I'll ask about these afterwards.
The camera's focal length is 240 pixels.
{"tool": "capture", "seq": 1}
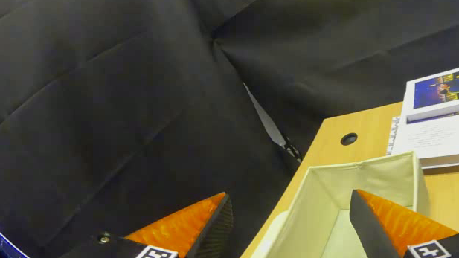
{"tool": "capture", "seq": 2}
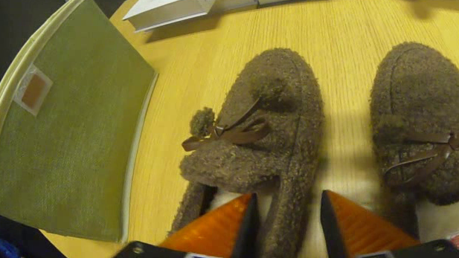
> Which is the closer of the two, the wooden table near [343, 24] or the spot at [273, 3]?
wooden table near [343, 24]
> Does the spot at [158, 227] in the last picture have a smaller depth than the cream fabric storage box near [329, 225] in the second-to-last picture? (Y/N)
Y
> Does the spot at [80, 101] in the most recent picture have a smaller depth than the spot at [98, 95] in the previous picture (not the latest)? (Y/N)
Y
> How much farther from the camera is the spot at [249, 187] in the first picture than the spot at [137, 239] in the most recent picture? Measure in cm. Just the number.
74.6
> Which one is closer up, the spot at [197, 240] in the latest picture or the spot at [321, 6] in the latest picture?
spot at [197, 240] in the latest picture
